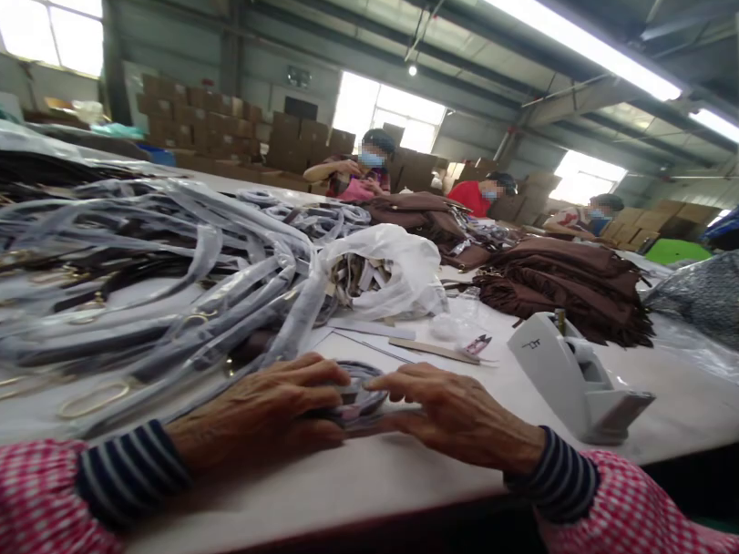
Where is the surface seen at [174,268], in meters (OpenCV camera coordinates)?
(-0.309, -0.019, 0.519)

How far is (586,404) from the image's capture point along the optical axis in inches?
12.57

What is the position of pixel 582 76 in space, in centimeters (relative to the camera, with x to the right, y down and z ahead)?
(327.5, -409.5, 382.6)

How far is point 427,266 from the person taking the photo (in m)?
0.483

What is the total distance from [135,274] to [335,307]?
0.307m

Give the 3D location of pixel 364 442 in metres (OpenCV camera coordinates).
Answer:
(-0.002, 0.206, 0.274)

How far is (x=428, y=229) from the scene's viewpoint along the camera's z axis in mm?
978

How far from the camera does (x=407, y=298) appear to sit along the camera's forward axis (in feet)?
1.564

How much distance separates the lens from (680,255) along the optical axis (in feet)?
6.085

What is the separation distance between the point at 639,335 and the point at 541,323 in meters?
0.392

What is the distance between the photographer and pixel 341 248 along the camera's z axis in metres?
0.489

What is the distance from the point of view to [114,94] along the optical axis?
15.371 ft

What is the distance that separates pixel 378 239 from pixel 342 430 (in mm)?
372

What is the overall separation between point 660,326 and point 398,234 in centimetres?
82.4

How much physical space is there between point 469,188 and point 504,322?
1.659 m

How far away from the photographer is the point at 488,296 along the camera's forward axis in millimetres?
621

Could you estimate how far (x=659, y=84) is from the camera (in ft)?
3.278

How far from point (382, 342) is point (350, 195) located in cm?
142.0
